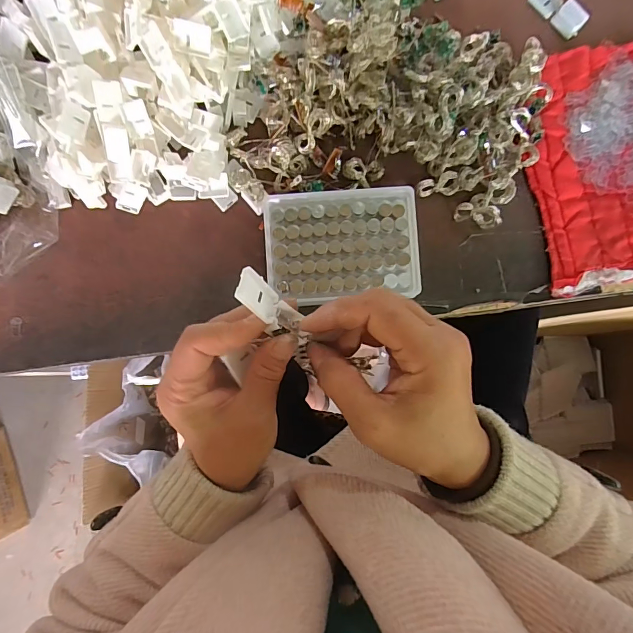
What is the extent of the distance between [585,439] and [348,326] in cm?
106.3

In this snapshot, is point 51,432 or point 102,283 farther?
point 51,432

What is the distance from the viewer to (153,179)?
361mm

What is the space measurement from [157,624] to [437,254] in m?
0.34

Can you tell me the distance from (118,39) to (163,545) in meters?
0.38

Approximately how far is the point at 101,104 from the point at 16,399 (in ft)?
3.42

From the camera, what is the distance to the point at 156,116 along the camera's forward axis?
0.34m

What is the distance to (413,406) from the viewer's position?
198 mm

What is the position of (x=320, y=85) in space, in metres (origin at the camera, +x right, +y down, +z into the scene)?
(0.003, -0.191, 0.352)

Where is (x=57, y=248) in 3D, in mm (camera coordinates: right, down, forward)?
(-236, -60, 359)

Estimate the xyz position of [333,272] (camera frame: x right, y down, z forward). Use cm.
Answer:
(1.4, -3.5, 34.1)

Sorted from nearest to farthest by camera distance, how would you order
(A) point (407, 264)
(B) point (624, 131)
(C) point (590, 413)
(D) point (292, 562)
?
(D) point (292, 562) → (A) point (407, 264) → (B) point (624, 131) → (C) point (590, 413)

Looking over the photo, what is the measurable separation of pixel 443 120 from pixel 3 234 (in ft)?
1.28

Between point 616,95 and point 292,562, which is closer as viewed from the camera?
point 292,562

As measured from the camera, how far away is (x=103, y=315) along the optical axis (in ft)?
1.17

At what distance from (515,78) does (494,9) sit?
9.3cm

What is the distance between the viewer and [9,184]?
1.096 feet

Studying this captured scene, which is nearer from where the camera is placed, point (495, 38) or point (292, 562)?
point (292, 562)

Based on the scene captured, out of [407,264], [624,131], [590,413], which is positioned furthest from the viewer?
[590,413]

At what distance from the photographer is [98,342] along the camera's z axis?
358 mm

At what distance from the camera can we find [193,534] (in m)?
0.25

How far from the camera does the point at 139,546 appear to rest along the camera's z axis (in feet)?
0.84

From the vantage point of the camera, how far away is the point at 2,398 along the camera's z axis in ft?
3.37
